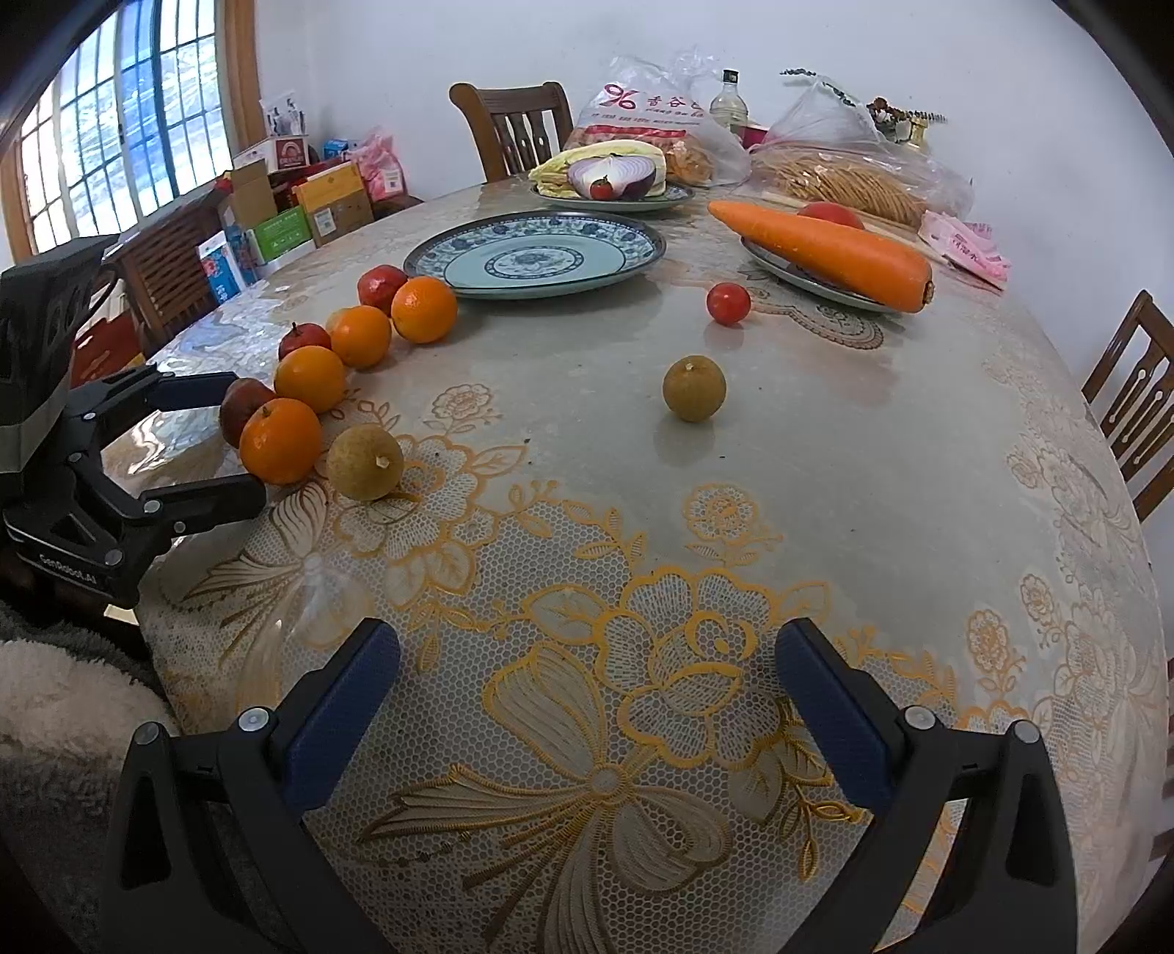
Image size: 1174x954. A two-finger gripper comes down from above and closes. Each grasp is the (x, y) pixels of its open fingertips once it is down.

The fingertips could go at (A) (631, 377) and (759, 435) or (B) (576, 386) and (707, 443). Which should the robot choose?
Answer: A

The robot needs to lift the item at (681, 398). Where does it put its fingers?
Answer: [[634, 396], [746, 418]]

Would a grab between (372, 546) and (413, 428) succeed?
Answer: Yes

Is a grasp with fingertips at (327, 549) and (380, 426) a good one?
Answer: Yes

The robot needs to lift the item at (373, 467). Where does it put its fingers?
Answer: [[315, 515], [434, 449]]

